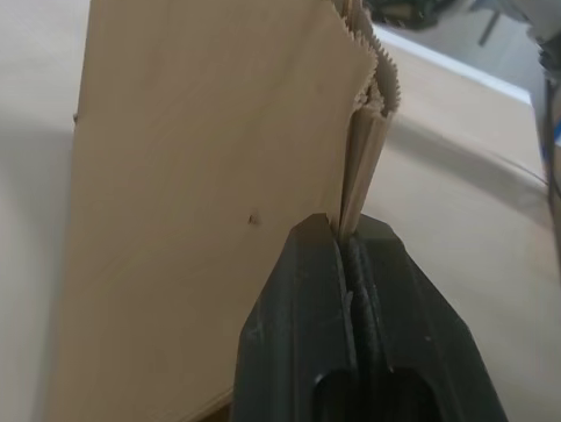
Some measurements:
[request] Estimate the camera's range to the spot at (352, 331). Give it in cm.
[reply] about 6.2 cm
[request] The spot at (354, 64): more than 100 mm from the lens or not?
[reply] no
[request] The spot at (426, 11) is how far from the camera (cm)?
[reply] about 27.2 cm
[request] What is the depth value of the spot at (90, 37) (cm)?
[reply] about 22.4 cm
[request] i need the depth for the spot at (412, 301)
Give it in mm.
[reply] about 65 mm
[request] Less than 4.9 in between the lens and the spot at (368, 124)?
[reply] yes
